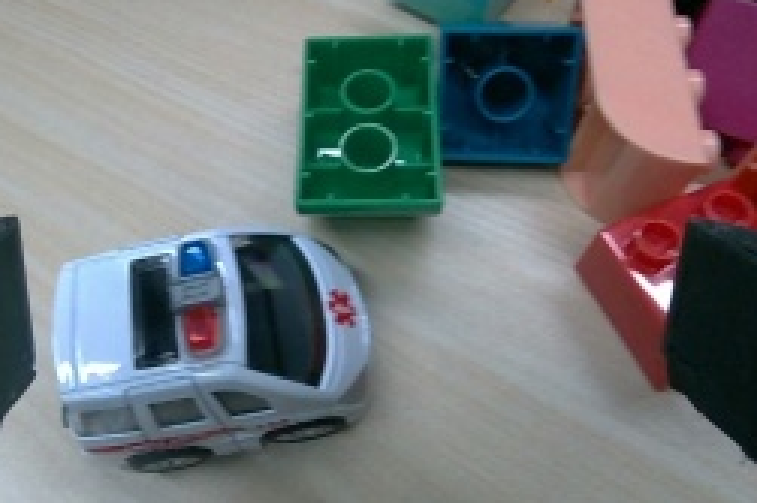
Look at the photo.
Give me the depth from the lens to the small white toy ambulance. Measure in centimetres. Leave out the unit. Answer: 12
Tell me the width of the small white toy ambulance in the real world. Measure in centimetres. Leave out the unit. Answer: 6
